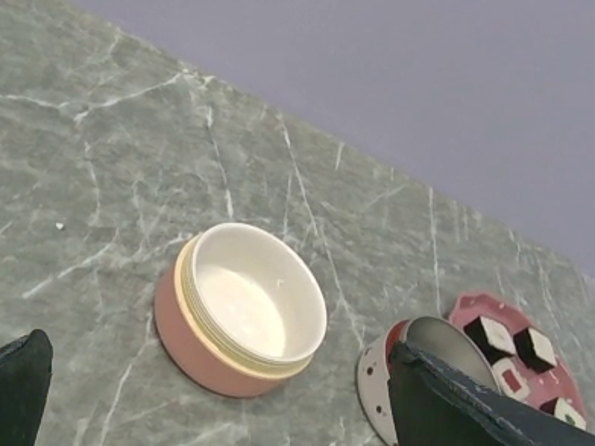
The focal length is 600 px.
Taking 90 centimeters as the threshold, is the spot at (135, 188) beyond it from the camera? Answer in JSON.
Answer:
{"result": false}
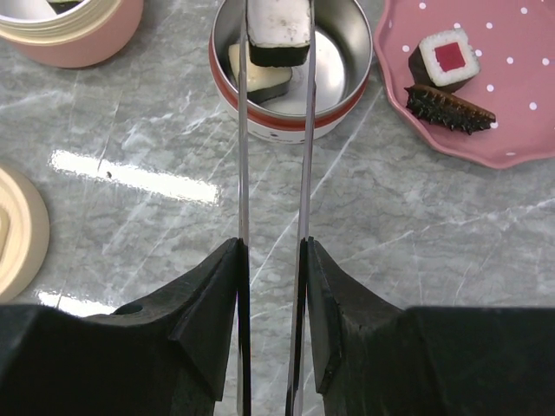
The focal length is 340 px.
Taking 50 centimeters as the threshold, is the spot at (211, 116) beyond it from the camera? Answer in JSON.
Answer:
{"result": false}
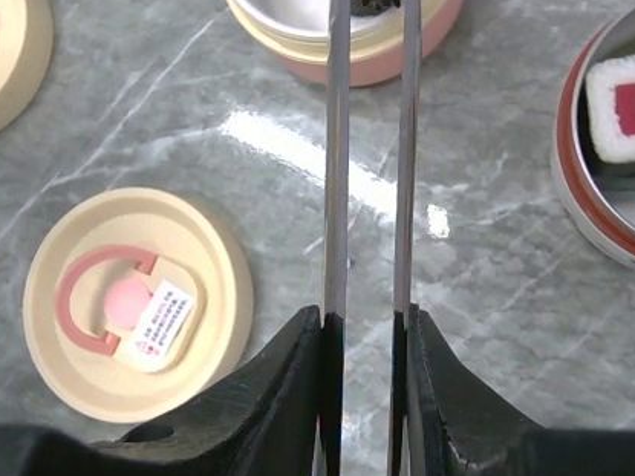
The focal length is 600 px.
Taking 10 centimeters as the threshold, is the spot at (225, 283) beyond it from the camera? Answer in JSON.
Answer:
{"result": true}
